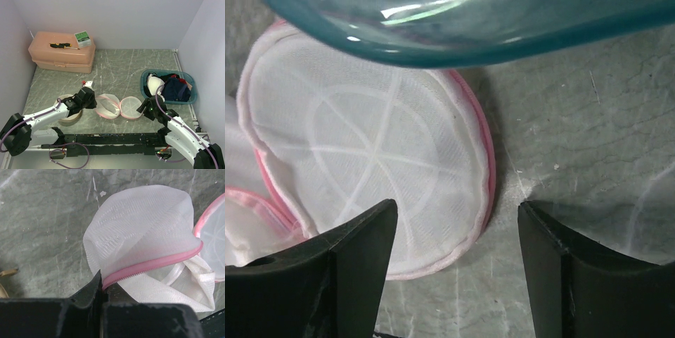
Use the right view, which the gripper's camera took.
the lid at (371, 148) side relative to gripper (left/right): left
